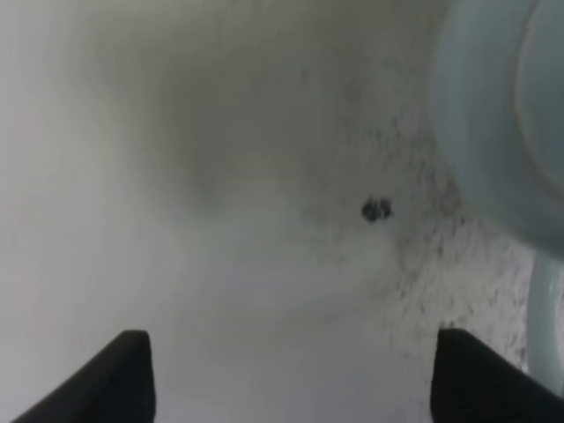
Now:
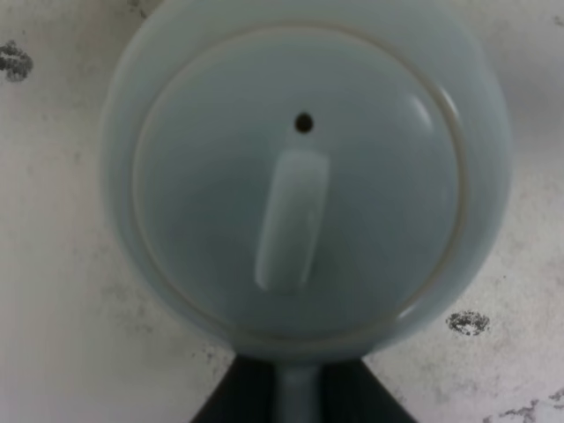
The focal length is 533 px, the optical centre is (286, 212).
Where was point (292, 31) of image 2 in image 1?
out of view
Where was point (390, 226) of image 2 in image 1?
out of view
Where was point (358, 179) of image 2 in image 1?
out of view
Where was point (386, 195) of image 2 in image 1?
out of view
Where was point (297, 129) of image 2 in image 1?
out of view
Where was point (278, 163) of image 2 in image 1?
out of view
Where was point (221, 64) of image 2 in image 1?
out of view
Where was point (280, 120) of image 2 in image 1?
out of view
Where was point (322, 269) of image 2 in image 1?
out of view
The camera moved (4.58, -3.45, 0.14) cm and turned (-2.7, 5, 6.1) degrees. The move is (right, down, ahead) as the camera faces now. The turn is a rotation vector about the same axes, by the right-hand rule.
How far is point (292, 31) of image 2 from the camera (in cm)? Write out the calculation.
In image 1: out of view, so can't triangulate
Estimated depth ≈ 10.4 cm
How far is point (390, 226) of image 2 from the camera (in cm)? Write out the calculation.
In image 1: out of view, so can't triangulate
Estimated depth ≈ 10.6 cm
